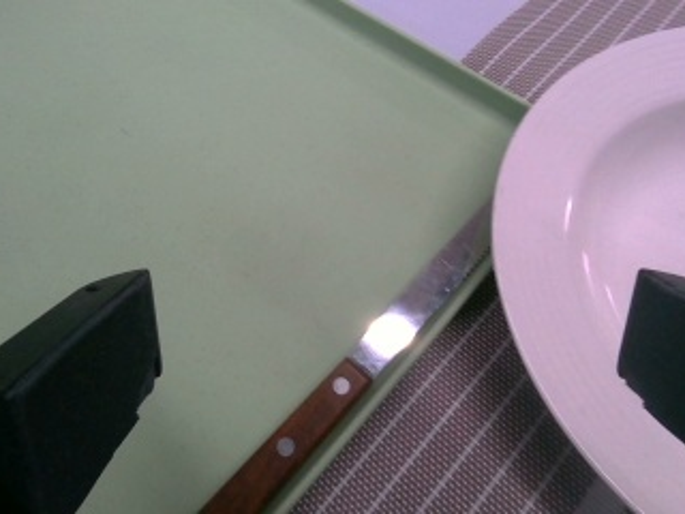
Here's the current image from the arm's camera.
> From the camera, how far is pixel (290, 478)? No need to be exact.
Around 16 centimeters
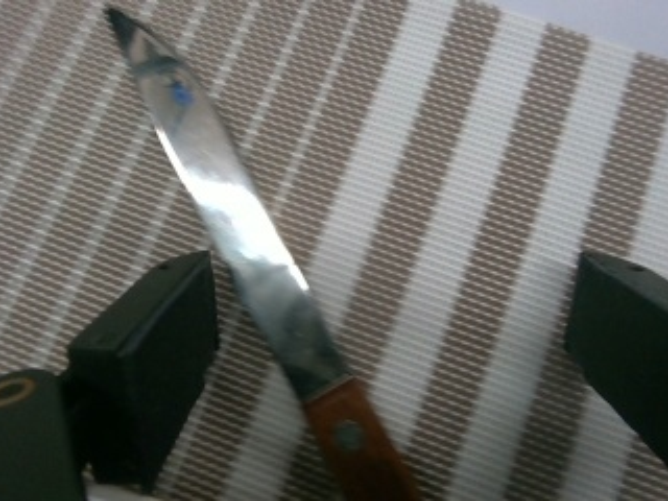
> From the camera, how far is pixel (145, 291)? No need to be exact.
Around 7 centimeters
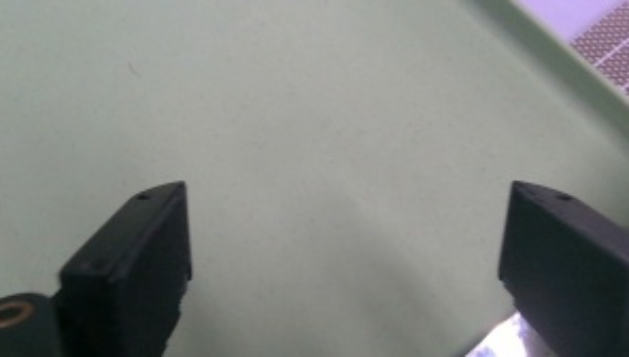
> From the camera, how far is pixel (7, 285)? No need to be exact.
Around 16 centimeters
